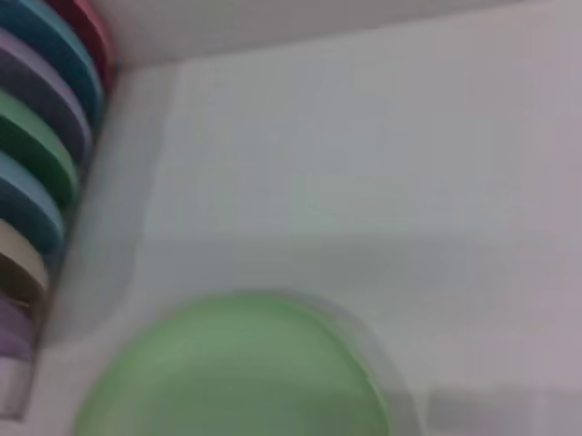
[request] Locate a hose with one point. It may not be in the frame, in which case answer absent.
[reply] absent
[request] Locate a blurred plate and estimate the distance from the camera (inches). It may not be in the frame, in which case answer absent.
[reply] (236,372), 12.4 inches
